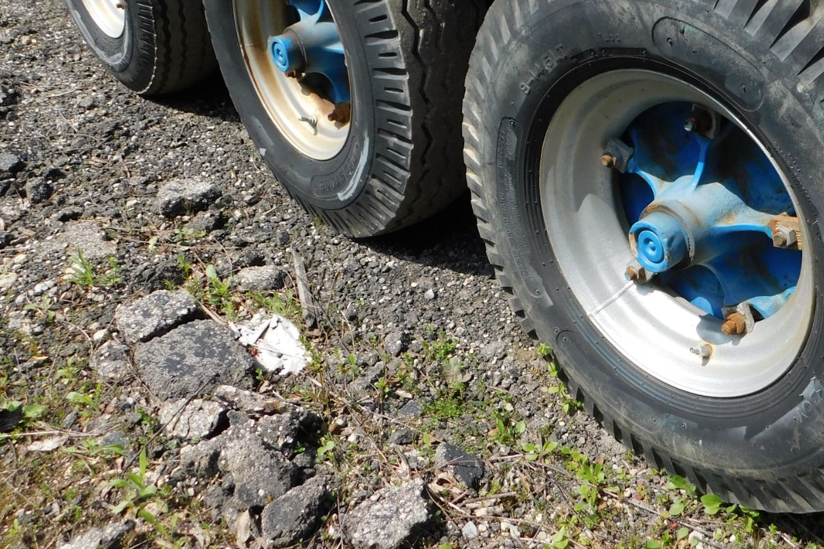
Q: How long would the white wheel rim at (608, 249) be if I held it up to a ruler?
A: 0.43m
Q: Distance from the white wheel rim at (608, 249) to the gray rock at (192, 362)?
A: 0.60m
